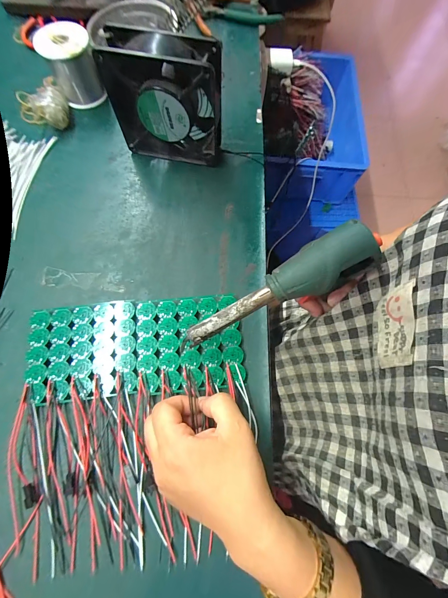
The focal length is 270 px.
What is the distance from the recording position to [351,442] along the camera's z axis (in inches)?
9.13

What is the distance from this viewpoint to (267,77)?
0.544 metres

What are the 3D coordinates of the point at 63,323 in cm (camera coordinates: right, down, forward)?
(-16.7, 2.5, 28.0)

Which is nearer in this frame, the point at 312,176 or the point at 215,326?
the point at 215,326

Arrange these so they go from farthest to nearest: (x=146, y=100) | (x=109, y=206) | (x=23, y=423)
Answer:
(x=109, y=206), (x=146, y=100), (x=23, y=423)

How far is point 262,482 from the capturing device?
19.6 cm

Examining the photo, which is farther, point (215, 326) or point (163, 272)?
point (163, 272)

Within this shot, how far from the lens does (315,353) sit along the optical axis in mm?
272

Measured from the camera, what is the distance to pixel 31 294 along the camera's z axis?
296mm

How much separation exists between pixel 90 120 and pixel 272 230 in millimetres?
665

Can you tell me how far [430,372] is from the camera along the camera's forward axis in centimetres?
15.1

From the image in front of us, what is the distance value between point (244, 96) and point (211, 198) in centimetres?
18.7

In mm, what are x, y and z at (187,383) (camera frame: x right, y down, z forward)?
(-36, 84, 266)

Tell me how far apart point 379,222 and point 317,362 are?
1.512 m

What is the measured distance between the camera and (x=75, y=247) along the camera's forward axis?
314 mm

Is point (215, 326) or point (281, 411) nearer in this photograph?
point (215, 326)

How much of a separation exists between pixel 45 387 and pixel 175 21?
0.552m

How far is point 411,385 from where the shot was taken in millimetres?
160

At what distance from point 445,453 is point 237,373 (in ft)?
0.551

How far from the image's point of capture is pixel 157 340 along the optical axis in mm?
277

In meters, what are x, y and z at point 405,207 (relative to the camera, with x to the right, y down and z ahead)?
(0.972, -0.489, 1.435)

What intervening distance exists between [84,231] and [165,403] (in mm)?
229

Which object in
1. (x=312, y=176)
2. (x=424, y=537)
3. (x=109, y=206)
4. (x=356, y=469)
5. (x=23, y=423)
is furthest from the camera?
(x=312, y=176)
